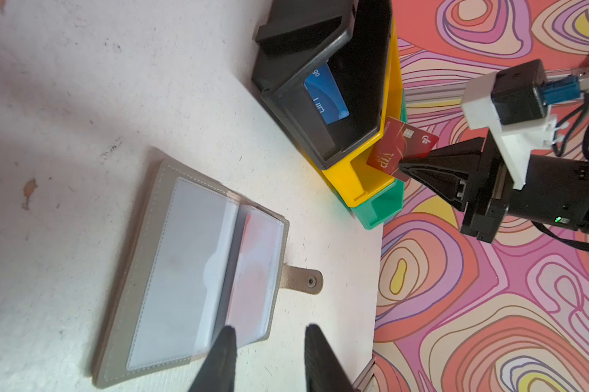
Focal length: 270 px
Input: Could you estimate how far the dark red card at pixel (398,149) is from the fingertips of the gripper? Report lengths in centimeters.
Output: roughly 29.9 centimeters
